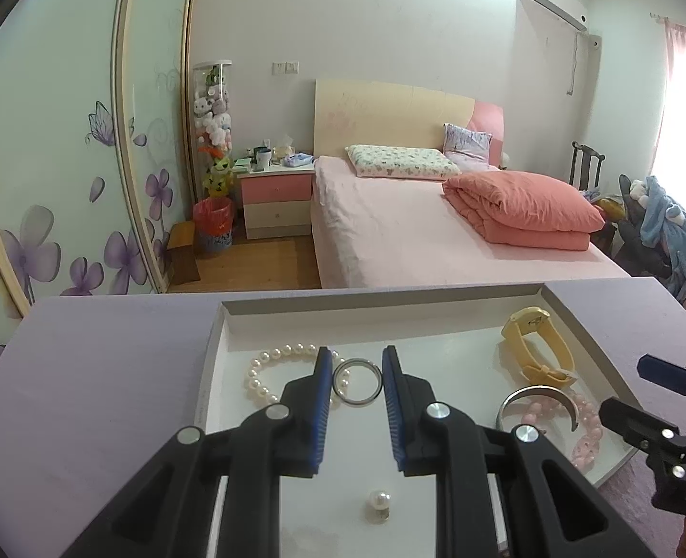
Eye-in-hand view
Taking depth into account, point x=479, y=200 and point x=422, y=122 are 1033 mm apart.
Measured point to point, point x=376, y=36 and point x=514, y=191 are 1471 mm apart.
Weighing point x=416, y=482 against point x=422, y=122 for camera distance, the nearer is point x=416, y=482.
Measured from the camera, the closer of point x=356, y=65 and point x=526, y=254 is point x=526, y=254.
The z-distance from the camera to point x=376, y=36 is 1497 mm.
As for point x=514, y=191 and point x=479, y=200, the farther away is point x=479, y=200.
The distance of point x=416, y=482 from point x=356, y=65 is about 2152 mm.
